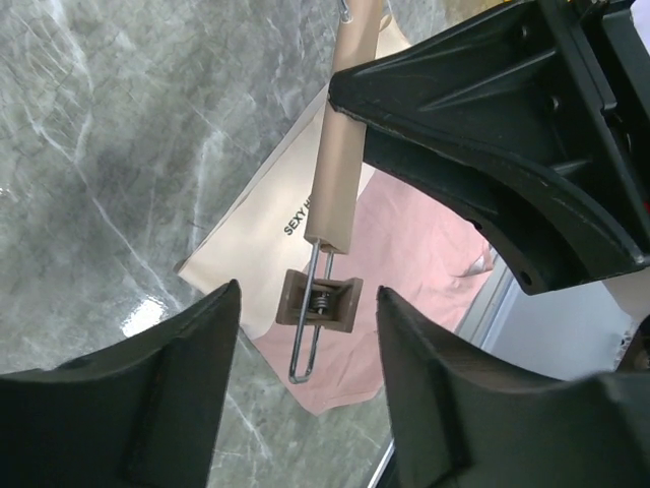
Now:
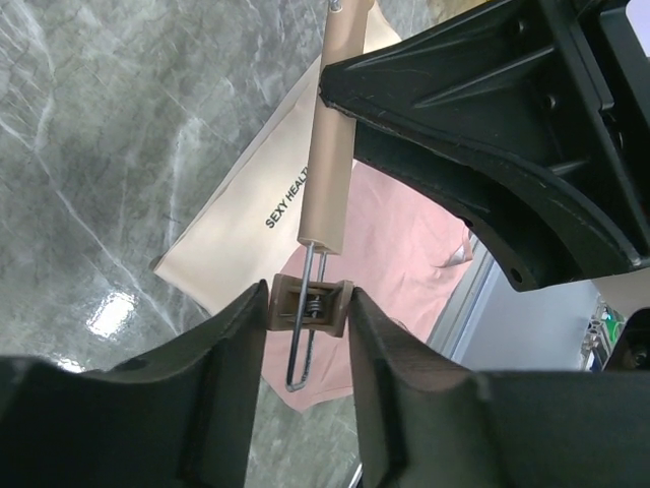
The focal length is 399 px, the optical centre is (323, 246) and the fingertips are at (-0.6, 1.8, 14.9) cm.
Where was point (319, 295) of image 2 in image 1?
[326, 292]
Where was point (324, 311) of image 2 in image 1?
[329, 308]
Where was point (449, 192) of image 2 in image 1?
[457, 194]
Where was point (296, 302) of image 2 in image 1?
[302, 298]
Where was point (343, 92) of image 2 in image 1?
[351, 96]
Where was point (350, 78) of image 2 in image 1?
[358, 84]
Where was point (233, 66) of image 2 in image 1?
[254, 82]
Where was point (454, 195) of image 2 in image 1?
[462, 197]
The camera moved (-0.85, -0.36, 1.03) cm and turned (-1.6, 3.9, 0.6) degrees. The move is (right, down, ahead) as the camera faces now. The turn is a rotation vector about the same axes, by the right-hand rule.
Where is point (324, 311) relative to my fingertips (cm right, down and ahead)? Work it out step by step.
In image 1: (329, 308)
Lens distortion: small
With the camera's turn undone = (329, 308) rotated by (1.6, -3.9, -0.6) degrees = (302, 297)
Parallax in x = 302 - 324 = -22 px
Pixels from centre = 302 - 323 = -21 px
Depth = (focal length · move right - pixels from centre · move ahead) / parallax = (399 · (-0.85) - (-21) · 1.03) / (-22) = (-339.15 - (-21.63)) / (-22) = -317.52 / (-22) = 14.4 cm
Right of the camera = (x - centre x) · depth / focal length = (324 - 323) · 14.4 / 399 = 0.0 cm
Down from the camera = (y - centre y) · depth / focal length = (311 - 246) · 14.4 / 399 = 2.3 cm
From the fingertips = (right, down, depth) - fingertips = (0.0, 2.3, 14.4) - (-0.6, 1.8, 14.9) = (0.6, 0.5, -0.5) cm
Is that point where the fingertips would close? yes
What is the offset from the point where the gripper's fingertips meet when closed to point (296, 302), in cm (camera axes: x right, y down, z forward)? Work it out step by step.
In image 1: (302, 298)
Lens distortion: small
With the camera's turn undone = (302, 298) rotated by (1.6, -3.9, -0.6) degrees = (275, 287)
Parallax in x = 275 - 296 = -21 px
Pixels from centre = 275 - 323 = -48 px
Depth = (focal length · move right - pixels from centre · move ahead) / parallax = (399 · (-0.85) - (-48) · 1.03) / (-21) = (-339.15 - (-49.44)) / (-21) = -289.71 / (-21) = 13.8 cm
Right of the camera = (x - centre x) · depth / focal length = (296 - 323) · 13.8 / 399 = -0.9 cm
Down from the camera = (y - centre y) · depth / focal length = (302 - 246) · 13.8 / 399 = 1.9 cm
From the fingertips = (right, down, depth) - fingertips = (-0.9, 1.9, 13.8) - (-0.6, 1.8, 14.9) = (-0.3, 0.1, -1.1) cm
Is that point where the fingertips would close? yes
